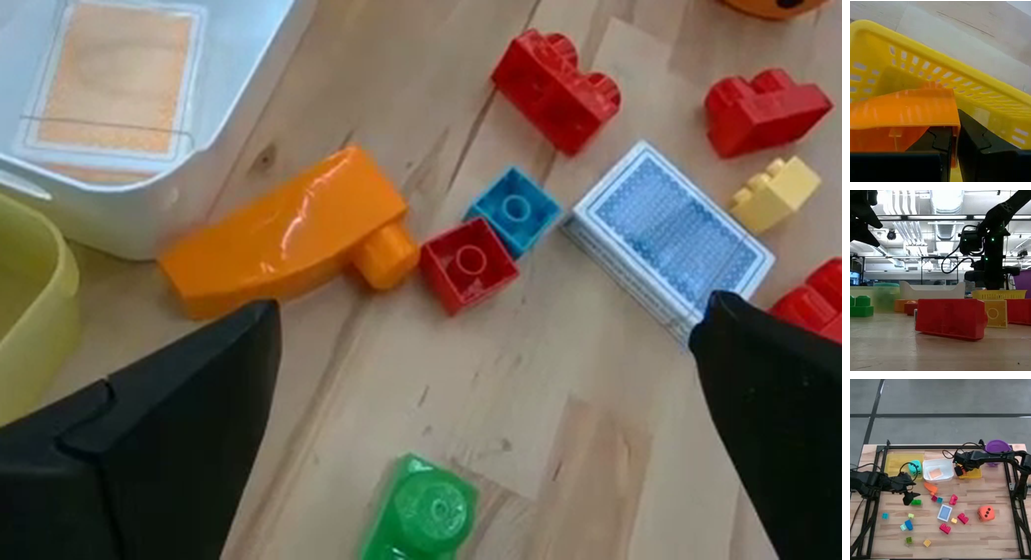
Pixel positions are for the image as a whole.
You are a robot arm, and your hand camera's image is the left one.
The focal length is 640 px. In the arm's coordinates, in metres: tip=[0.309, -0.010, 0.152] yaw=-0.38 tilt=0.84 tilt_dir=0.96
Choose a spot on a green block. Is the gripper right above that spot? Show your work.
Green block: pixel (425, 511)
Spot straight below the gripper: (358, 439)
Gap right in the picture ≈ 0.021 m
Gap up in the picture ≈ -0.027 m
Picture right, in the arm's axes = (cos(yaw), sin(yaw)) = (cos(-0.38), sin(-0.38)) = (0.929, -0.371)
Picture up, in the arm's axes = (-sin(yaw), cos(yaw)) = (0.371, 0.929)
Move = gap right · picture right + gap up · picture up = 0.021 · (0.929, -0.371) + (-0.027) · (0.371, 0.929) = (0.009, -0.033) m
Target = tip + move = (0.309, -0.010) + (0.009, -0.033) = (0.318, -0.043) m
Distance to move = √(0.009² + (-0.033)²) = 0.034 m
Lined up (within 0.02 m)? 0.034 ≥ 0.02, so no
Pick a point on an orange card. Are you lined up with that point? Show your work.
Orange card: pixel (117, 75)
Spot straight below the gripper: (358, 439)
Gap right in the picture ≈ -0.115 m
Gap up in the picture ≈ 0.144 m
Picture right, in the arm's axes = (cos(yaw), sin(yaw)) = (cos(-0.38), sin(-0.38)) = (0.929, -0.371)
Picture up, in the arm's axes = (-sin(yaw), cos(yaw)) = (0.371, 0.929)
Move = gap right · picture right + gap up · picture up = -0.115 · (0.929, -0.371) + 0.144 · (0.371, 0.929) = (-0.053, 0.176) m
Target = tip + move = (0.309, -0.010) + (-0.053, 0.176) = (0.256, 0.166) m
Distance to move = √((-0.053)² + 0.176²) = 0.184 m
Lined up (within 0.02 m)? 0.184 ≥ 0.02, so no
